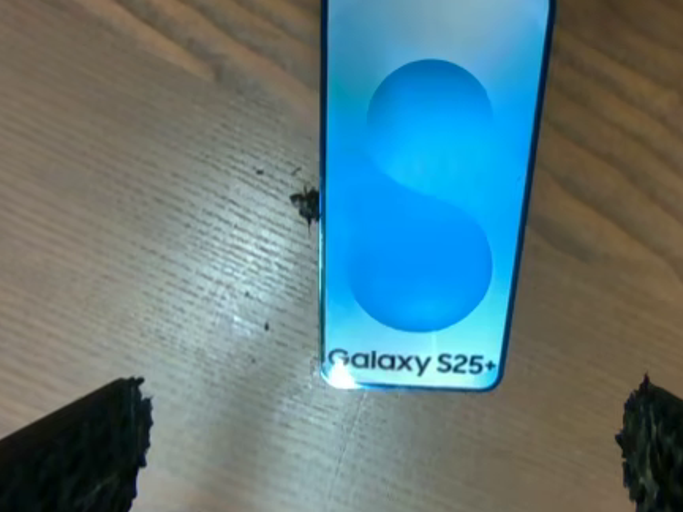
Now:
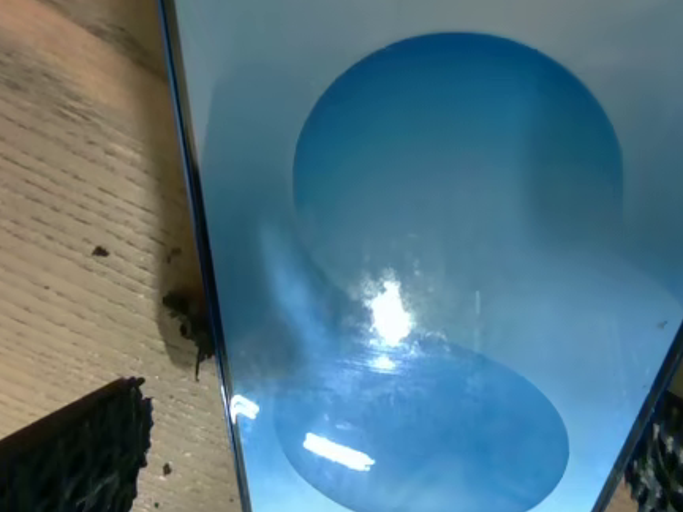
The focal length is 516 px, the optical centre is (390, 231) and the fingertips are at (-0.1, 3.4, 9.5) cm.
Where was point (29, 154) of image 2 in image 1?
[235, 123]
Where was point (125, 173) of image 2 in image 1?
[281, 131]
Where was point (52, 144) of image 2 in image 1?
[249, 118]
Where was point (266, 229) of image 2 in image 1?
[352, 146]
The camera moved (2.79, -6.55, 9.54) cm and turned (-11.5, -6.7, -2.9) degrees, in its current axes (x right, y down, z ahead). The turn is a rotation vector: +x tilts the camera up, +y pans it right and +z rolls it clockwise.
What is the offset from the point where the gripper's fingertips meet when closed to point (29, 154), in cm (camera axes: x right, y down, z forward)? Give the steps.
In image 1: (235, 123)
Lens distortion: small
Corrected for the turn = (235, 123) rotated by (11.5, 6.7, 2.9) degrees = (300, 7)
Shift in x = 300 - 29 = 271 px
Pixels from centre = 300 - 390 = -90 px
Depth = (focal length * move right - pixels from centre * move ahead) / shift = (516 * 2.79 - (-90) * 9.54) / 271 = (1439.64 - (-858.6)) / 271 = 2298.24 / 271 = 8.5 cm
Right of the camera = (x - centre x) * depth / focal length = (29 - 390) * 8.5 / 516 = -5.9 cm
Down from the camera = (y - centre y) * depth / focal length = (154 - 231) * 8.5 / 516 = -1.3 cm
From the fingertips = (right, down, depth) - fingertips = (-5.9, -1.3, 8.5) - (-0.1, 3.4, 9.5) = (-5.8, -4.7, -1.0) cm
Between the fingers? no
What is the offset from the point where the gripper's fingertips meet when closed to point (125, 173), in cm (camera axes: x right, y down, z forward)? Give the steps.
In image 1: (281, 131)
Lens distortion: small
Corrected for the turn = (281, 131) rotated by (11.5, 6.7, 2.9) degrees = (346, 16)
Shift in x = 346 - 125 = 221 px
Pixels from centre = 346 - 390 = -44 px
Depth = (focal length * move right - pixels from centre * move ahead) / shift = (516 * 2.79 - (-44) * 9.54) / 221 = (1439.64 - (-419.76)) / 221 = 1859.4 / 221 = 8.4 cm
Right of the camera = (x - centre x) * depth / focal length = (125 - 390) * 8.4 / 516 = -4.3 cm
Down from the camera = (y - centre y) * depth / focal length = (173 - 231) * 8.4 / 516 = -0.9 cm
From the fingertips = (right, down, depth) - fingertips = (-4.3, -0.9, 8.4) - (-0.1, 3.4, 9.5) = (-4.2, -4.3, -1.1) cm
Between the fingers? no
